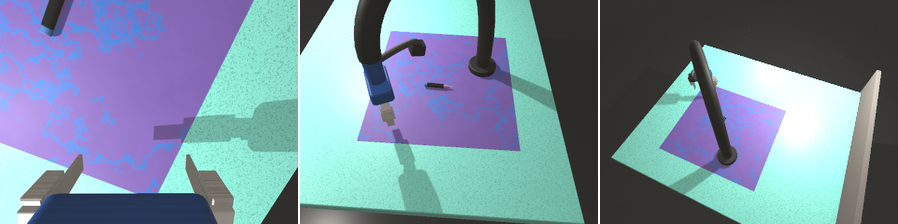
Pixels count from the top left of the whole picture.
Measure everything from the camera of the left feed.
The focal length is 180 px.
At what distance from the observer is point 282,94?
23.9 cm

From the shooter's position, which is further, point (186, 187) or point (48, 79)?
point (186, 187)

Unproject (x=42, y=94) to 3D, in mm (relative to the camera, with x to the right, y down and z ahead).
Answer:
(-137, -22, 232)

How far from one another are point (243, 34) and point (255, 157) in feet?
0.55

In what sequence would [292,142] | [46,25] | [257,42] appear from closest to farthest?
[46,25], [257,42], [292,142]

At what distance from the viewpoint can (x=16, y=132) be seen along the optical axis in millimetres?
241

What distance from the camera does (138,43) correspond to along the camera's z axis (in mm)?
222

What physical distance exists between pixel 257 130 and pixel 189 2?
18.7 cm

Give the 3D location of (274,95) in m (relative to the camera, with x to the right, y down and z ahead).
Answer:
(0.166, -0.021, 0.239)

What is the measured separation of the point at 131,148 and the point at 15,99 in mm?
164

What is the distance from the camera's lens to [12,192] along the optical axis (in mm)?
259

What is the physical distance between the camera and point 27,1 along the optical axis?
0.21m

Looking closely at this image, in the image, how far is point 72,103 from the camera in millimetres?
235

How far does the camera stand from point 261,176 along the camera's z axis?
0.860ft

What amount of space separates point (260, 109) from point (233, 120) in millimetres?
39

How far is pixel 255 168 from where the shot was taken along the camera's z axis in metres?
0.26

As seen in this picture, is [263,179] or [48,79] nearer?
[48,79]
